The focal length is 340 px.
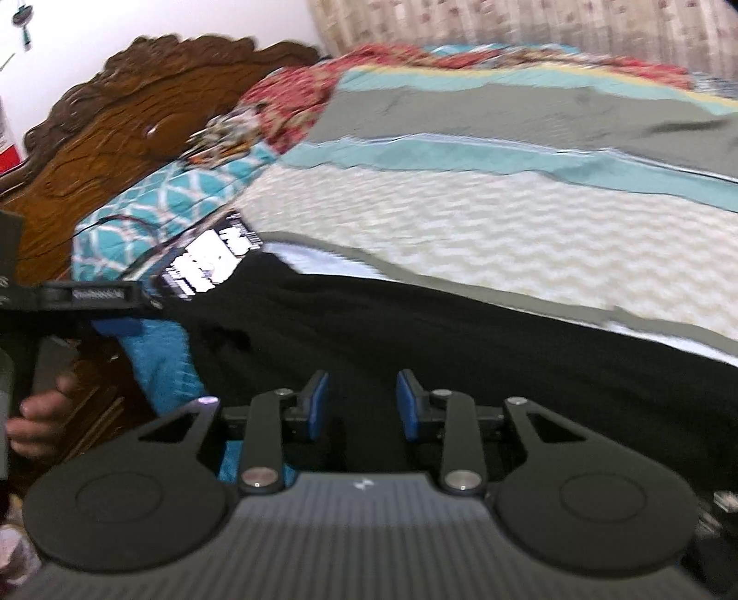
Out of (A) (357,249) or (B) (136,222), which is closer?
(A) (357,249)

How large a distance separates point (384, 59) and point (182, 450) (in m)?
1.215

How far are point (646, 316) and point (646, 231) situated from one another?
0.140 m

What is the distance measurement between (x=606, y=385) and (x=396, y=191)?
16.44 inches

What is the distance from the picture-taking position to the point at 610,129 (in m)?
0.396

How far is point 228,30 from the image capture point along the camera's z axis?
0.933m

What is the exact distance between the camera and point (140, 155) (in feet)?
2.318

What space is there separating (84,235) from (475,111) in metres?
0.810

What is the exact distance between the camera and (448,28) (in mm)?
974

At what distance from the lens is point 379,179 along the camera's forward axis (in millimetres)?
567

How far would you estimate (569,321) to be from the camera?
229mm

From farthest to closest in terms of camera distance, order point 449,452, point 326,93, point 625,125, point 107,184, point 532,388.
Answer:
point 326,93 > point 107,184 > point 625,125 > point 532,388 > point 449,452

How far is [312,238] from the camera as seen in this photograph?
0.453 meters

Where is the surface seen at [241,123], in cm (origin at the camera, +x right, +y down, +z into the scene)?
(-30.9, -44.8, 74.3)

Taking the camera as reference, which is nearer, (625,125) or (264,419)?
(264,419)

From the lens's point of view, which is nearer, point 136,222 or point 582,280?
point 582,280

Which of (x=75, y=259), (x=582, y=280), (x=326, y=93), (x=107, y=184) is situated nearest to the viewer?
(x=582, y=280)

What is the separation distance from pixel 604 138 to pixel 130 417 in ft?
3.381

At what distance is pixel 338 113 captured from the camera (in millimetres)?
784

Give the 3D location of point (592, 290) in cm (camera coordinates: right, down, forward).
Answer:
(19.0, -0.9, 24.1)

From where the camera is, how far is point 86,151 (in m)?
0.589

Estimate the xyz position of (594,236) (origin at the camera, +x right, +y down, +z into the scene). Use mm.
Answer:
(238, -68, 294)

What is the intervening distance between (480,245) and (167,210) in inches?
22.88
